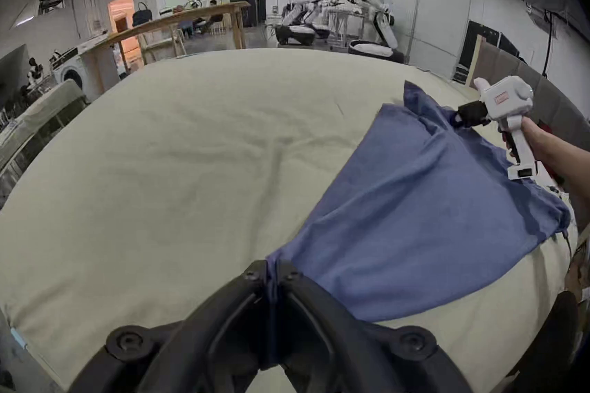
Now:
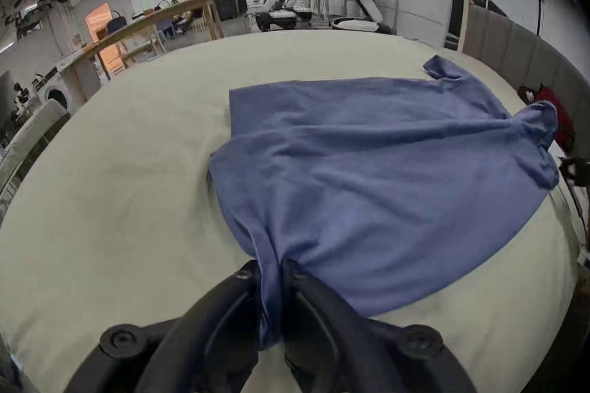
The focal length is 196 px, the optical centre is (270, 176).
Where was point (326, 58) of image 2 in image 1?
[352, 84]
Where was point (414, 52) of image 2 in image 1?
[424, 84]
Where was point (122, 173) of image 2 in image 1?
[179, 158]
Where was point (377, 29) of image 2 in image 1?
[391, 55]
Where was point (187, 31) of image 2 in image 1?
[205, 33]
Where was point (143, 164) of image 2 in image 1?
[202, 152]
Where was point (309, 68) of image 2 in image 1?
[339, 92]
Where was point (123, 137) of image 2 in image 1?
[172, 126]
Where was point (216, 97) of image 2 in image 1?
[263, 106]
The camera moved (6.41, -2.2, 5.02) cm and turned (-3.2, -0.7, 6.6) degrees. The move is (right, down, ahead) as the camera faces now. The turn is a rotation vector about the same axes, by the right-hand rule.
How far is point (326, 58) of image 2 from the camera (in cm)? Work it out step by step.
In image 1: (352, 84)
Lens distortion: too large to triangulate
Depth ≈ 39.1 cm
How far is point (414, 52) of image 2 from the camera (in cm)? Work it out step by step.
In image 1: (424, 84)
Lens distortion: too large to triangulate
Depth ≈ 46.9 cm
